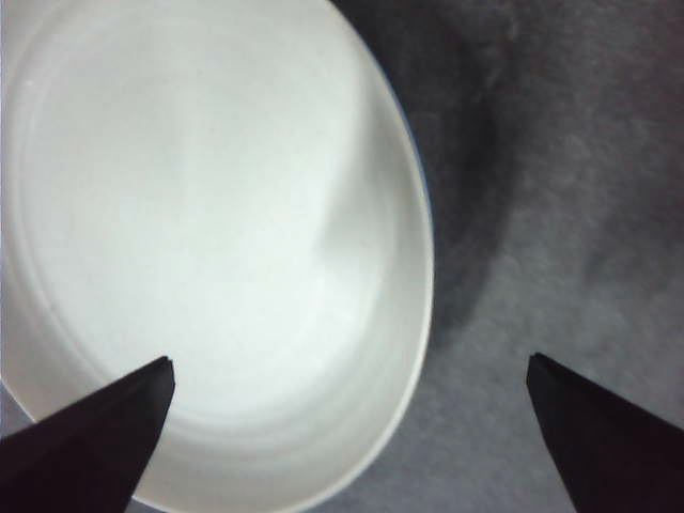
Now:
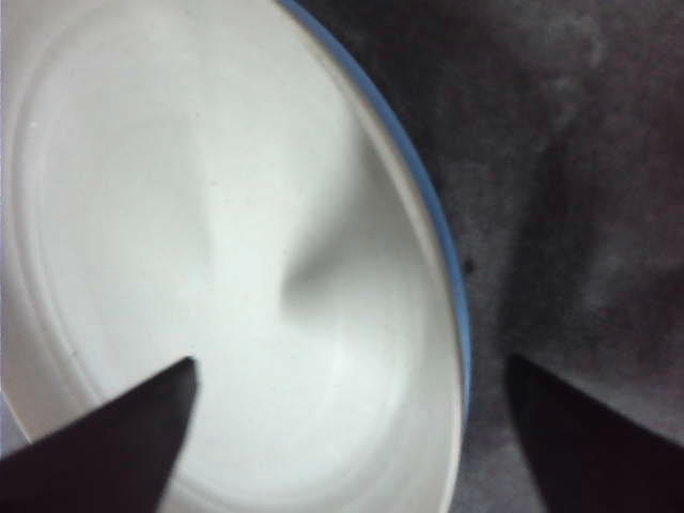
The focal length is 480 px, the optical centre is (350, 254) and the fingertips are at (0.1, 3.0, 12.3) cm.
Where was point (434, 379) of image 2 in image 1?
[405, 277]
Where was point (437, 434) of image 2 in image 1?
[409, 320]
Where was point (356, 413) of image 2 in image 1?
[337, 322]
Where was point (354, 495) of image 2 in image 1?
[334, 395]
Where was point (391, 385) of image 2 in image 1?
[368, 291]
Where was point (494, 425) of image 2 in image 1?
[444, 328]
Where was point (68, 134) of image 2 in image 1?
[64, 92]
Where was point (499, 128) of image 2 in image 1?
[446, 86]
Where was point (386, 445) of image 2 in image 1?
[363, 345]
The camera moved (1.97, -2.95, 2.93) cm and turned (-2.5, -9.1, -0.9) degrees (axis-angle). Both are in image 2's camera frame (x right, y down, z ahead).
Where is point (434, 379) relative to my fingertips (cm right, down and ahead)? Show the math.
In image 1: (405, 277)
Lens distortion: small
Without the rotation = (405, 277) rotated by (2.5, 9.1, 0.9) degrees = (484, 258)
Shift in y = 258 - 379 = -121 px
Pixels from centre = 258 - 254 = 4 px
Depth = (focal length × move down - pixels from centre × move ahead) / shift = (480 × (-2.95) - 4 × 2.93) / (-121) = (-1416 - 11.72) / (-121) = -1427.72 / (-121) = 11.8 cm
Right of the camera = (x - centre x) × depth / focal length = (434 - 350) × 11.8 / 480 = 2.1 cm
Down from the camera = (y - centre y) × depth / focal length = (379 - 254) × 11.8 / 480 = 3.1 cm
Offset = (right, down, depth) - fingertips = (2.1, 3.1, 11.8) - (0.1, 3.0, 12.3) = (2.0, 0.1, -0.5) cm
Between the fingers? yes
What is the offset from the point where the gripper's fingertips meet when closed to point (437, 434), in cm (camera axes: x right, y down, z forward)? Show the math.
In image 1: (409, 320)
Lens distortion: small
Without the rotation = (409, 320) rotated by (2.5, 9.1, 0.9) degrees = (487, 302)
Shift in y = 302 - 434 = -132 px
Pixels from centre = 302 - 254 = 48 px
Depth = (focal length × move down - pixels from centre × move ahead) / shift = (480 × (-2.95) - 48 × 2.93) / (-132) = (-1416 - 140.64) / (-132) = -1556.64 / (-132) = 11.8 cm
Right of the camera = (x - centre x) × depth / focal length = (437 - 350) × 11.8 / 480 = 2.1 cm
Down from the camera = (y - centre y) × depth / focal length = (434 - 254) × 11.8 / 480 = 4.4 cm
Offset = (right, down, depth) - fingertips = (2.1, 4.4, 11.8) - (0.1, 3.0, 12.3) = (2.0, 1.4, -0.5) cm
Between the fingers? maybe
